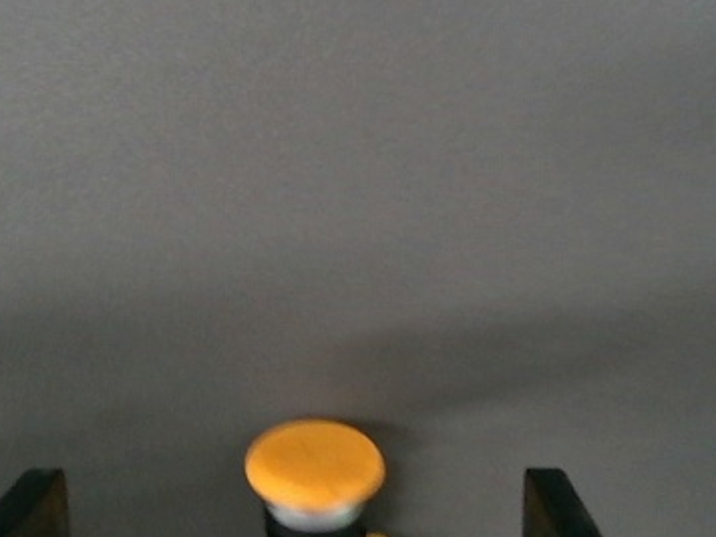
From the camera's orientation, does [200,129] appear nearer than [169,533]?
Yes

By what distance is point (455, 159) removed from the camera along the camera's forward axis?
22.2 centimetres

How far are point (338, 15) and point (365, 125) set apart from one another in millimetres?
31

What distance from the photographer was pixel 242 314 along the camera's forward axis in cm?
23.7

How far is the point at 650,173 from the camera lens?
8.71 inches

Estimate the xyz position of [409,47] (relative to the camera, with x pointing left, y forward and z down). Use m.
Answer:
(-0.014, 0.213, -0.061)

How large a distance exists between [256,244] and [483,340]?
0.074 metres

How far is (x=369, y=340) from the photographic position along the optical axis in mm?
238

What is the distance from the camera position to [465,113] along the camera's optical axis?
21.8 centimetres

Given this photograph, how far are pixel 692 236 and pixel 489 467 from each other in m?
0.093

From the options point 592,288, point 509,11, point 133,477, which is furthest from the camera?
point 133,477

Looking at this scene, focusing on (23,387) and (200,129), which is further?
(23,387)

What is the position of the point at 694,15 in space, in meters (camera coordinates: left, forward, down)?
(-0.091, 0.209, -0.069)

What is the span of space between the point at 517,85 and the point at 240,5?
0.080 metres

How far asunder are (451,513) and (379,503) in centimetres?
2.3

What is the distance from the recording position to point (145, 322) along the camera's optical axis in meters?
0.238

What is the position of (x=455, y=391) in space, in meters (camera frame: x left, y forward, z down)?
(-0.030, 0.242, 0.037)

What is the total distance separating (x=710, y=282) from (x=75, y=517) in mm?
213

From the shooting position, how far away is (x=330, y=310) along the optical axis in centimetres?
23.5

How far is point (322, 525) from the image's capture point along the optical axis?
22.4 cm

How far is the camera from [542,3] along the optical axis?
0.209m

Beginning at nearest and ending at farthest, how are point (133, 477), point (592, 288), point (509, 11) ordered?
point (509, 11) < point (592, 288) < point (133, 477)

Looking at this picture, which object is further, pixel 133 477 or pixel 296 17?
pixel 133 477
